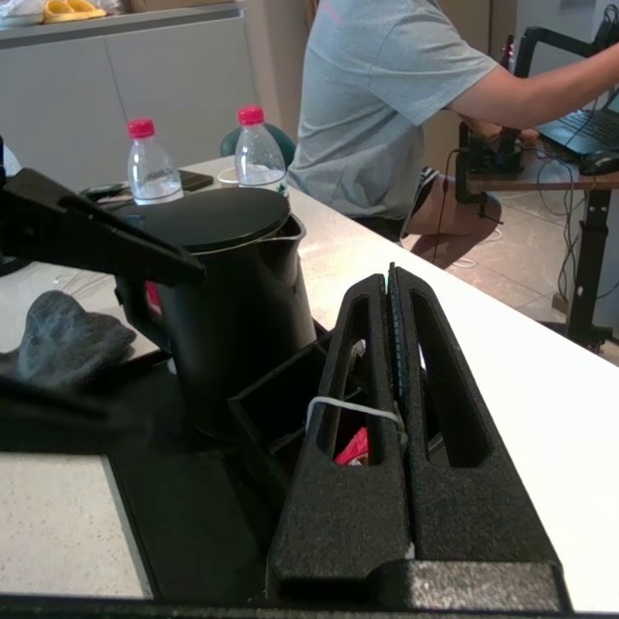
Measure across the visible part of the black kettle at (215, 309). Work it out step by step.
Actual size ≈ 21.0 cm
Edges: (204, 192), (227, 436)
Apparent size = √((227 − 204)² + (436 − 192)²) = 245 px
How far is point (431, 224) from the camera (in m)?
1.50
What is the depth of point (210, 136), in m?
2.18
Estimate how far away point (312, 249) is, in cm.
81.4
